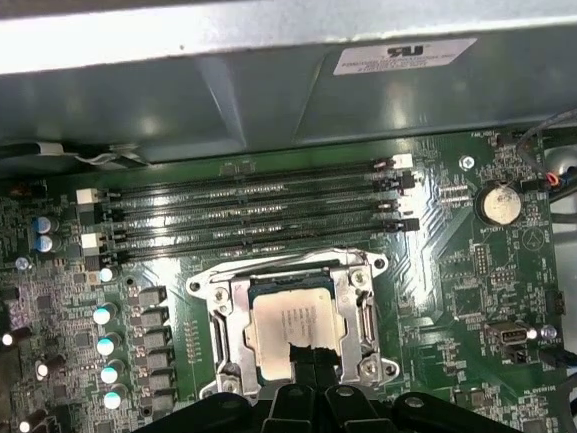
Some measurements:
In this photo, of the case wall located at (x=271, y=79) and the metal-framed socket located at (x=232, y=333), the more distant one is the metal-framed socket.
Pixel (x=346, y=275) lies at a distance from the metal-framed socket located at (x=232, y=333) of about 6.4 centimetres.
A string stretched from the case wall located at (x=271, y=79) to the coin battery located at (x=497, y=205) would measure 15.6 centimetres.
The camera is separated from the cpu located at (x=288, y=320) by 19.7 centimetres.
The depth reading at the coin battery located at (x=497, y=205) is 20.4 centimetres.
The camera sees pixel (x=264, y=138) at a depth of 17.4 centimetres.
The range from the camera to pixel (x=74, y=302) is 19.9 centimetres.
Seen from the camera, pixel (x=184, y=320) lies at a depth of 20.2 centimetres.
